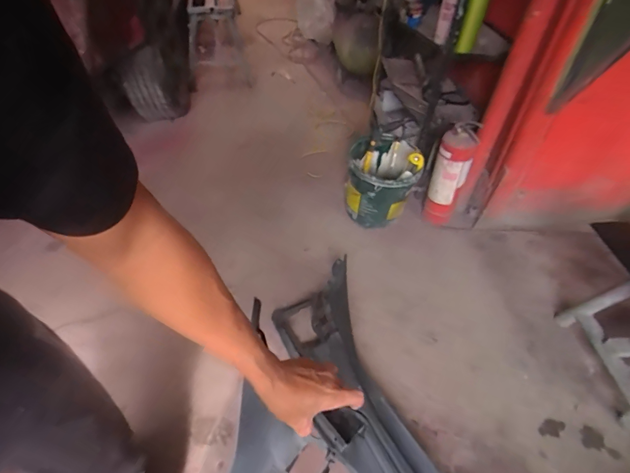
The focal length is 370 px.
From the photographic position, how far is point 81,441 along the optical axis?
531 millimetres

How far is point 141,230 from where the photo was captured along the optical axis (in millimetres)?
332

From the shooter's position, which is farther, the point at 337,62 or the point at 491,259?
the point at 337,62

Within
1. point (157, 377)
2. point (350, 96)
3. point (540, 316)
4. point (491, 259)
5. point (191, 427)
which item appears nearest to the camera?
point (191, 427)

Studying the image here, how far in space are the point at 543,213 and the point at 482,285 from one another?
442 mm

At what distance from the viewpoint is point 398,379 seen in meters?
1.223

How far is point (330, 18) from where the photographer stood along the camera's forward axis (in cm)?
238.5

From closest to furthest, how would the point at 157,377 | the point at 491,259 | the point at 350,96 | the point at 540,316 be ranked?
the point at 157,377
the point at 540,316
the point at 491,259
the point at 350,96

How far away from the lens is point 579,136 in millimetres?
1414

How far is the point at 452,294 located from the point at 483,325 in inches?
6.04

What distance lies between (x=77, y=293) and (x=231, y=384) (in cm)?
67.7

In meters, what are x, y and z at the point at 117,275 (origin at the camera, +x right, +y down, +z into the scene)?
(-0.190, 0.038, 0.361)

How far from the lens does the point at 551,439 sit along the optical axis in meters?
1.094

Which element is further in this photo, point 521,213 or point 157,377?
point 521,213

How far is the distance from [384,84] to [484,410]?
4.954 feet

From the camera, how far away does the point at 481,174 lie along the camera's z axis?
62.83 inches

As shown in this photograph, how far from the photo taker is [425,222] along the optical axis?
163.5 centimetres

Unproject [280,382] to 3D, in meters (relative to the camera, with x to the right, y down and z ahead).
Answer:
(-0.043, 0.183, 0.472)

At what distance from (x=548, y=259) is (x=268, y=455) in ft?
4.592

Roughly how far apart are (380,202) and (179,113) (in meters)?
1.412

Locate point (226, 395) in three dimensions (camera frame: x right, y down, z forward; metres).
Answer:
(-0.279, 0.504, 1.187)

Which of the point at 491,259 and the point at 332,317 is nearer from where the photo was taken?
the point at 332,317

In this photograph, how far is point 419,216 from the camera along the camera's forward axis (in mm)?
1658
